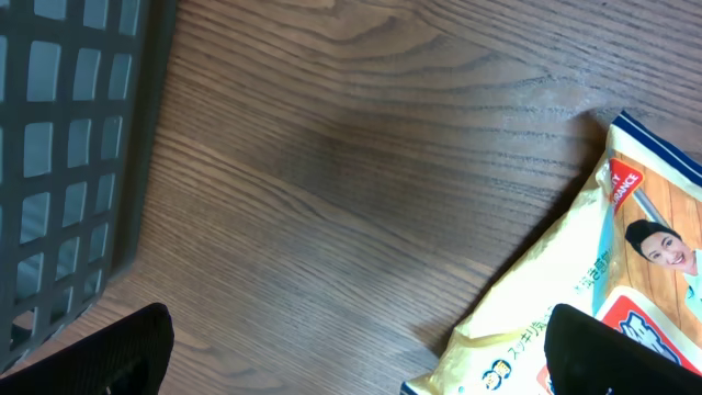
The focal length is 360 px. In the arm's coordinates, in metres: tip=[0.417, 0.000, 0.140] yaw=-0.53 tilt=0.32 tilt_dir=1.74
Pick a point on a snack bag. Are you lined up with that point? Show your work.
Snack bag: at (612, 262)
Where the gripper would land: (397, 204)
Gap right in the image ~ 0.115 m
Gap up in the image ~ -0.016 m
Image right, in the arm's axes = (cos(yaw), sin(yaw)) = (cos(-0.53), sin(-0.53)) = (0.863, -0.506)
Image up, in the arm's axes = (-sin(yaw), cos(yaw)) = (0.506, 0.863)
Move = gap right * image right + gap up * image up = 0.115 * (0.863, -0.506) + (-0.016) * (0.506, 0.863) = (0.091, -0.072) m
New position = tip + move = (0.417, 0.000) + (0.091, -0.072) = (0.508, -0.072) m
Length of the move = sqrt(0.091**2 + (-0.072)**2) = 0.116 m
Lined up (within 0.02 m)? 0.116 >= 0.02, so no
